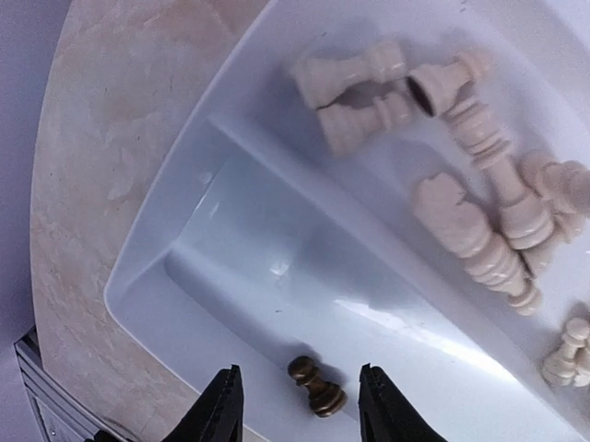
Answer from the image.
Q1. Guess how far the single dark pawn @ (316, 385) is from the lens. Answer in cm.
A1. 12.7

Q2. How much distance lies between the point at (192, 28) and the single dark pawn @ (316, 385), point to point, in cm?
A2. 15.4

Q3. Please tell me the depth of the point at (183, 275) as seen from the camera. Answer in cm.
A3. 13.3

